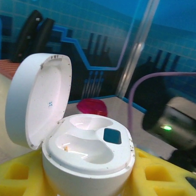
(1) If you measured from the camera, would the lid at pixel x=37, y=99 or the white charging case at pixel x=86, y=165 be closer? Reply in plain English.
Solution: I'd say the white charging case.
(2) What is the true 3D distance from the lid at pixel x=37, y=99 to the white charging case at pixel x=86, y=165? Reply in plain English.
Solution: Best guess: 41 millimetres.
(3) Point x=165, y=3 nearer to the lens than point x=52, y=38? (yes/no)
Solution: No.
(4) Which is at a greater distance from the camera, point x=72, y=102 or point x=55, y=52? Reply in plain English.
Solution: point x=72, y=102
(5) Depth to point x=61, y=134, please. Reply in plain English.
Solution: Close to 72 millimetres.
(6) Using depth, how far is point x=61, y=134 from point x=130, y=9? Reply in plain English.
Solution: Roughly 815 millimetres in a straight line.
